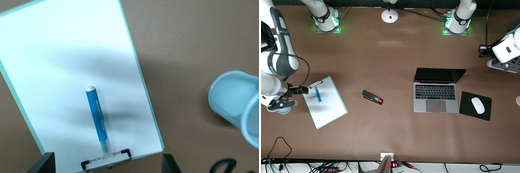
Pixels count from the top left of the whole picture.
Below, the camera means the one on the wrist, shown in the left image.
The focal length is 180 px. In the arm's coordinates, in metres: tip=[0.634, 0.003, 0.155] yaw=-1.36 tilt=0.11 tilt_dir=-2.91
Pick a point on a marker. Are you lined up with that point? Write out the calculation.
Marker: pixel (96, 119)
Where the gripper would land: (115, 105)
Gap right in the picture ≈ -0.031 m
Gap up in the picture ≈ -0.021 m
Picture right, in the arm's axes = (cos(yaw), sin(yaw)) = (cos(-1.36), sin(-1.36)) = (0.209, -0.978)
Picture up, in the arm's axes = (-sin(yaw), cos(yaw)) = (0.978, 0.209)
Move = gap right × picture right + gap up × picture up = -0.031 × (0.209, -0.978) + (-0.021) × (0.978, 0.209) = (-0.027, 0.026) m
New position = tip + move = (0.634, 0.003) + (-0.027, 0.026) = (0.607, 0.029) m
Distance to move = √((-0.027)² + 0.026²) = 0.037 m
Lined up (within 0.02 m)? 0.037 ≥ 0.02, so no
